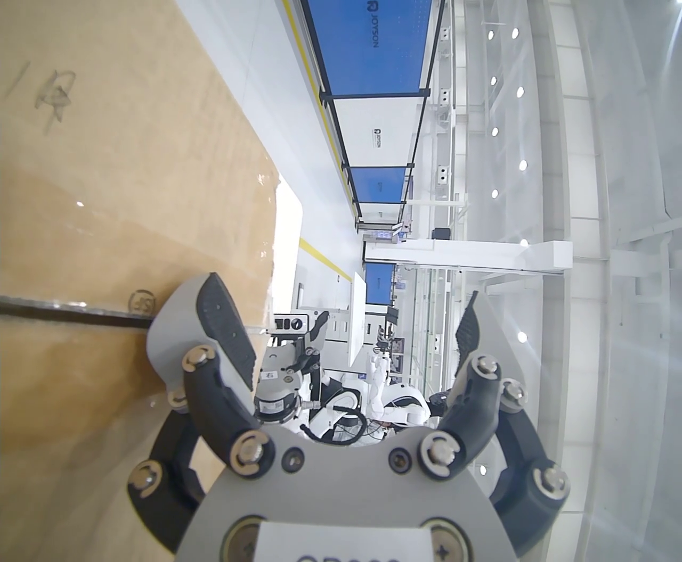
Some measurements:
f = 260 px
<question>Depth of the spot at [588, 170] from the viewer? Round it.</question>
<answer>~14 ft</answer>
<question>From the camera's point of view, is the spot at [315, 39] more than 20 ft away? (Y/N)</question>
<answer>N</answer>
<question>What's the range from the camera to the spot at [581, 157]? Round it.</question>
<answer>~14 ft</answer>
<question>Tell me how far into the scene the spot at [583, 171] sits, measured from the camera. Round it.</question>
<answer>~14 ft</answer>
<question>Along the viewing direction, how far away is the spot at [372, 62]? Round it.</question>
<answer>~7 ft</answer>
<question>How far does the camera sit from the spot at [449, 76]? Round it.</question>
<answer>~19 ft</answer>
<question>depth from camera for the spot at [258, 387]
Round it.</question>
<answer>~1 ft</answer>
